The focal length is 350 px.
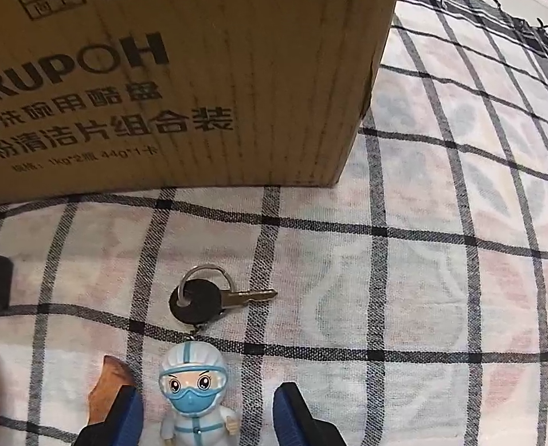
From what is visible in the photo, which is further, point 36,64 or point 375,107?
point 375,107

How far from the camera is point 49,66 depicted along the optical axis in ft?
0.279

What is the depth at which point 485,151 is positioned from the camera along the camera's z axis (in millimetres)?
195

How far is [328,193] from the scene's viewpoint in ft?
0.563

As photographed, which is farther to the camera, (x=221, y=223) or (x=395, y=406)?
(x=221, y=223)

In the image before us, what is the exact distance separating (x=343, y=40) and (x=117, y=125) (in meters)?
0.083

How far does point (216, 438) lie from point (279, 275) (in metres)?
0.073

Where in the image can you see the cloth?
(459, 251)

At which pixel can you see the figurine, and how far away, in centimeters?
[198, 406], 10.9 centimeters

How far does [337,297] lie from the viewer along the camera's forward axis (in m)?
0.151

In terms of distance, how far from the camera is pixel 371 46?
0.297 ft

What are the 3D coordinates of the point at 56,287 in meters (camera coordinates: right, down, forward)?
(-0.105, 0.028, 0.147)

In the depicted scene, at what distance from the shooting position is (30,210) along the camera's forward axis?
0.165 meters

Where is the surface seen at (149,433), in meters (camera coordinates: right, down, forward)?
(-0.050, 0.087, 0.122)

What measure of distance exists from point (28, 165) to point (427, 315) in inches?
7.64

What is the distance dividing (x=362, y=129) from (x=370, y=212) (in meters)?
0.052

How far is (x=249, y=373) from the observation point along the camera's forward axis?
0.135 meters

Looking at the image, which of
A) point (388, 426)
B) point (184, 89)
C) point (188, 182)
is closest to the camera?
point (184, 89)

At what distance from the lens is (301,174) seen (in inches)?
6.26

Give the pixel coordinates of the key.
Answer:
(212, 297)
